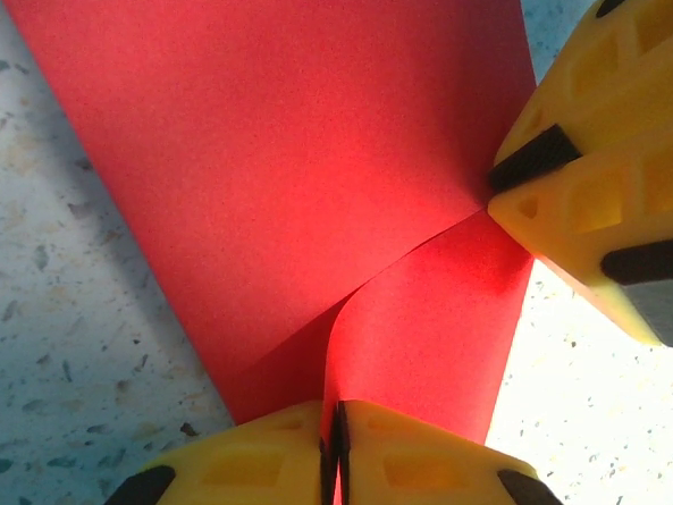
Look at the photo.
The camera sees pixel column 117, row 369 at a depth of 2.9 inches.
In this image, the depth of the worktop near column 58, row 329 is roughly 2.7 inches.
Measured from the camera, pixel column 328, row 430 is 3.2 inches away.
Given pixel column 481, row 292 and pixel column 255, row 77, the farther one from the lens is pixel column 481, row 292.
